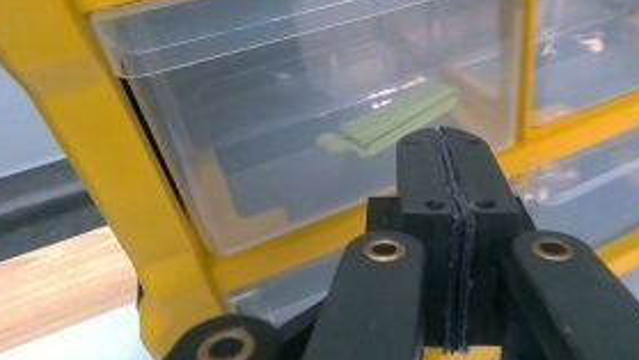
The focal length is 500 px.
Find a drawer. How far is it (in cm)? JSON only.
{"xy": [289, 67], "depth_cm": 13.6}
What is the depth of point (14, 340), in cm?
30.2
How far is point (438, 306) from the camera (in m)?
0.085
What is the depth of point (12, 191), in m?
1.266
